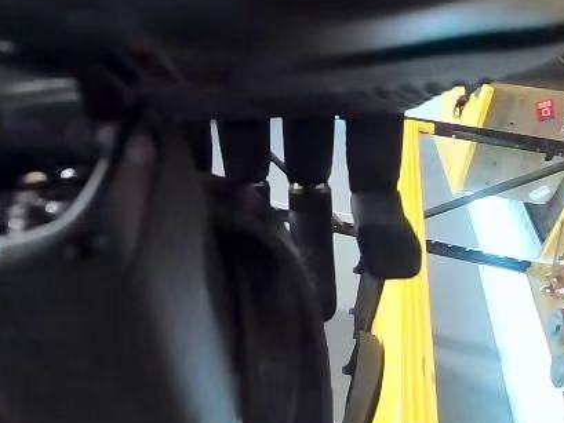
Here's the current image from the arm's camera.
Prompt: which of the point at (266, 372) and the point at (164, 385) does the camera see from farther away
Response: point at (266, 372)

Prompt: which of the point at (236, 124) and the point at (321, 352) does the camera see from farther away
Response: point at (236, 124)

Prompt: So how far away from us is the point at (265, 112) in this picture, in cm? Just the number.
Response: 7.0

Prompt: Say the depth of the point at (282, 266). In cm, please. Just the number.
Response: 8.6

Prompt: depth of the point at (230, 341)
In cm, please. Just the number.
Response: 8.0

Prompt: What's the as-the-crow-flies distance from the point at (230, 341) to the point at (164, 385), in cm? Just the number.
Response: 1.9

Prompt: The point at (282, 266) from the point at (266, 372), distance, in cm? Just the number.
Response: 2.3

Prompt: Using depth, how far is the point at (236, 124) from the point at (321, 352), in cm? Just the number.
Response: 6.6

